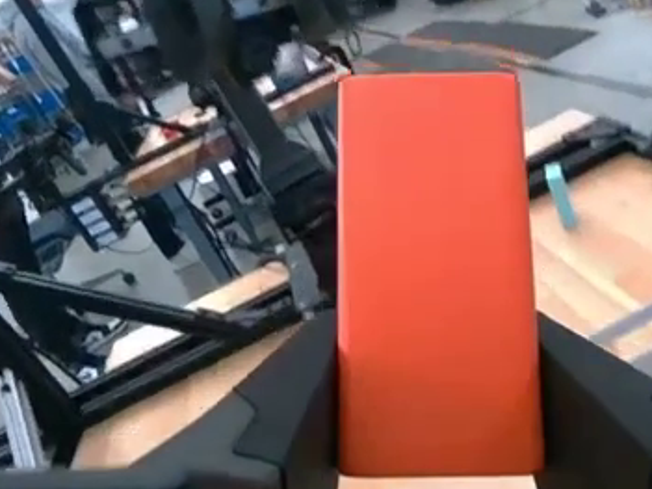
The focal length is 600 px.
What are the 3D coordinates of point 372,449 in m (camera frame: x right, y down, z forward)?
(0.007, 0.028, 0.084)

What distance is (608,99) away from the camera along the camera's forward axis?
2794 millimetres

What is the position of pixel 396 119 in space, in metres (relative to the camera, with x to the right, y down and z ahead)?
(0.011, -0.020, 0.094)

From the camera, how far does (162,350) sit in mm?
750

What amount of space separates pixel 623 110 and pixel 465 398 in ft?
9.65

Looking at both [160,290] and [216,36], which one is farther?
[160,290]

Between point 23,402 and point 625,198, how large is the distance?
0.68 meters

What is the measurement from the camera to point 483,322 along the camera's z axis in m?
0.09

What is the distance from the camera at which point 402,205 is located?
0.09 m

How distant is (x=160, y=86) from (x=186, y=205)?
1638mm

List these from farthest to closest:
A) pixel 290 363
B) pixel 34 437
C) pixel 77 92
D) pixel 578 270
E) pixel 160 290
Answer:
pixel 160 290, pixel 77 92, pixel 34 437, pixel 578 270, pixel 290 363

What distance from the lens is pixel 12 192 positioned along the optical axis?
6.053ft

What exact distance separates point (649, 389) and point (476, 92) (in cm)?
5.0

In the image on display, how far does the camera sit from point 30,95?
4609 millimetres

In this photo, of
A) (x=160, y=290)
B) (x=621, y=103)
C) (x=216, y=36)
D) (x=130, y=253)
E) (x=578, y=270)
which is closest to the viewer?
(x=216, y=36)

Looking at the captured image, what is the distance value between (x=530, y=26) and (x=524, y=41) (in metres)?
0.37

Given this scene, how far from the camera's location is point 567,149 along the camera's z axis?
0.71 metres

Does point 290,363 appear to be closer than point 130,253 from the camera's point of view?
Yes

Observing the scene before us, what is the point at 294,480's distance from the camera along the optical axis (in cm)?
6.2

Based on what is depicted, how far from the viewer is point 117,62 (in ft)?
1.19

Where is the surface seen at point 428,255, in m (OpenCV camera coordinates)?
(0.015, 0.002, 0.088)

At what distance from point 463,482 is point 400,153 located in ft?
1.23

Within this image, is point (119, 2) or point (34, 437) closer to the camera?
point (119, 2)
